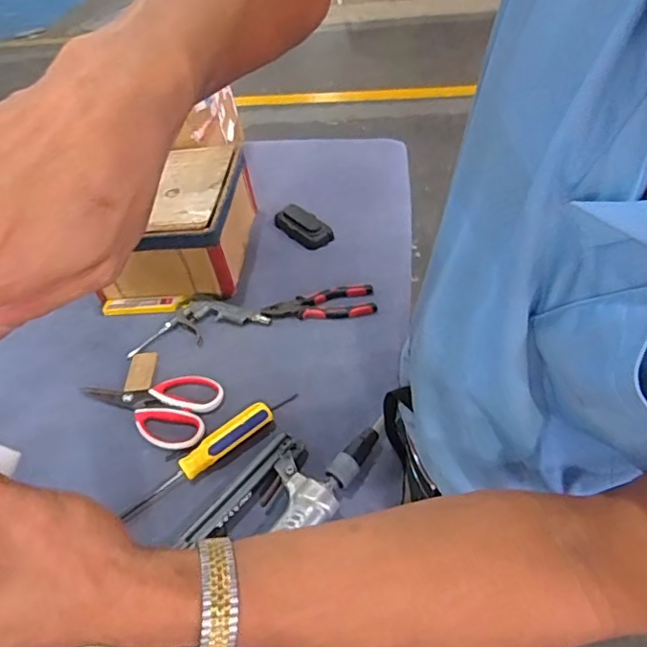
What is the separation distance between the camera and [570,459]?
367 mm

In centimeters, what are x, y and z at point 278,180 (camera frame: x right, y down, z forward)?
(-8.3, -26.6, 100.6)

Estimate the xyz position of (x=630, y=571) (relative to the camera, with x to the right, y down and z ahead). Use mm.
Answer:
(140, 113, 252)

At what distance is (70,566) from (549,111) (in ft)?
0.958

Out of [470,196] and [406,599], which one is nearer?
[406,599]

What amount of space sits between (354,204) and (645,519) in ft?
2.618

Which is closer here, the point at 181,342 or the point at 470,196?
the point at 470,196

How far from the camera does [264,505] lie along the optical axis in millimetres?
576

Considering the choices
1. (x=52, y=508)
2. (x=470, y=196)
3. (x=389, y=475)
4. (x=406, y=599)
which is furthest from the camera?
(x=389, y=475)

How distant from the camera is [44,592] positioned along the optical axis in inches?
8.93

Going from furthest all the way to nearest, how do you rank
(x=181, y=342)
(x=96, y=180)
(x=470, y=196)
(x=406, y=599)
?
1. (x=181, y=342)
2. (x=470, y=196)
3. (x=406, y=599)
4. (x=96, y=180)

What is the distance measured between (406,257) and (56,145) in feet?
2.242

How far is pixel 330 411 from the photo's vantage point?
0.658 meters

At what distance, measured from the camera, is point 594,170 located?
0.241 meters

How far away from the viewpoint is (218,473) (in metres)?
0.613

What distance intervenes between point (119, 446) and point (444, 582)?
1.622 feet

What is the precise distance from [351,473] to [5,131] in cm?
46.2

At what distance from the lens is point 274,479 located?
0.589 metres

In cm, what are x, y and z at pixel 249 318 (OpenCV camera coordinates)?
(-10.4, -0.8, 76.5)

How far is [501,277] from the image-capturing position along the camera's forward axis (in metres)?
0.312

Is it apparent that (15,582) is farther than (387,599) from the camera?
No

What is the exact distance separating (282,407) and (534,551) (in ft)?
1.381

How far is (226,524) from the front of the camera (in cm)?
56.1
